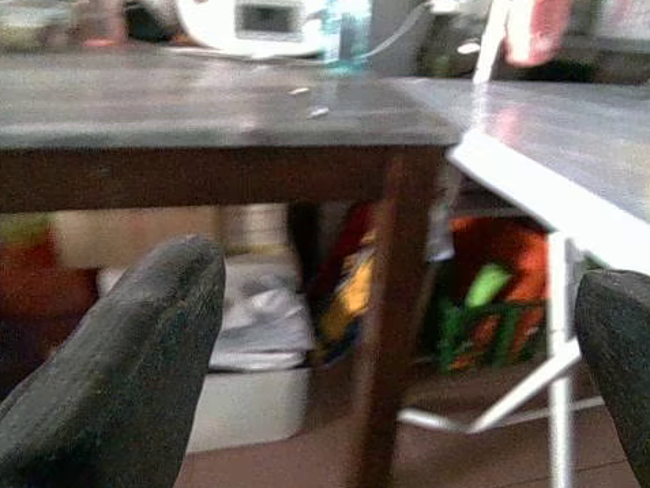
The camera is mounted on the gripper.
Work out which of point (22, 48) and point (74, 363) is closer to the camera. -> point (74, 363)
Does point (553, 303) appear deeper in the image than point (643, 293)? -> yes
Is it point (301, 4) or point (7, 273) that's closer to the camera? -> point (301, 4)
What's the range from the camera to point (97, 252)? -> 1.08 m
how far away is point (22, 48) from point (7, 273) -> 0.45 m
Kindly provide the distance between point (643, 293) and point (301, 4). -> 0.94 m
